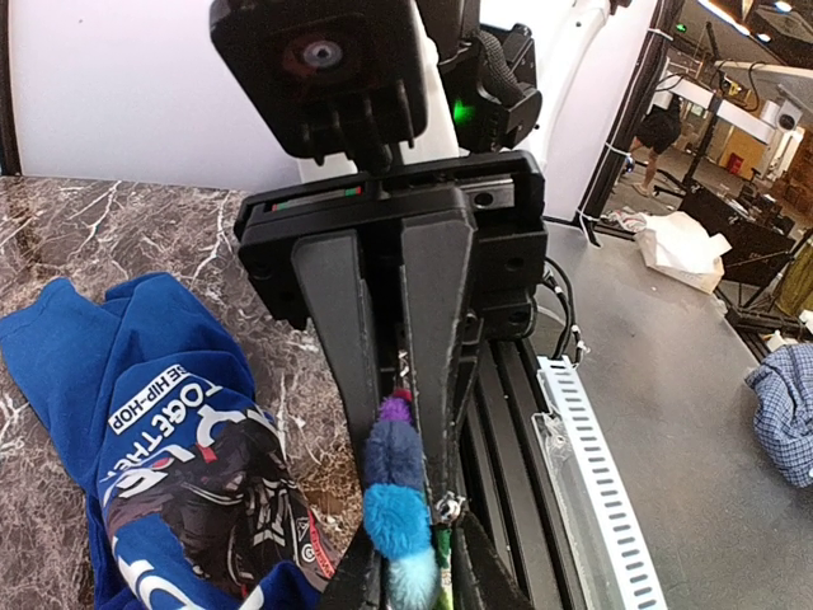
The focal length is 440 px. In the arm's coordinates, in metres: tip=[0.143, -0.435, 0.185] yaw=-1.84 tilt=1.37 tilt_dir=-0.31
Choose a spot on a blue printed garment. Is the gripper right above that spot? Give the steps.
Blue printed garment: at (136, 381)
Where the gripper would land: (410, 533)
Error right in the image ≈ -0.145 m
Error up in the image ≈ 0.112 m
Image right, in the arm's axes = (cos(yaw), sin(yaw)) = (cos(-1.84), sin(-1.84)) = (-0.266, -0.964)
Image up, in the arm's axes = (-sin(yaw), cos(yaw)) = (0.964, -0.266)
Move = error right × image right + error up × image up = -0.145 × (-0.266, -0.964) + 0.112 × (0.964, -0.266) = (0.147, 0.110) m
Target = tip + move = (0.143, -0.435) + (0.147, 0.110) = (0.290, -0.325) m
Length of the move = √(0.147² + 0.110²) = 0.184 m
Lined up (within 0.02 m)? 0.184 ≥ 0.02, so no
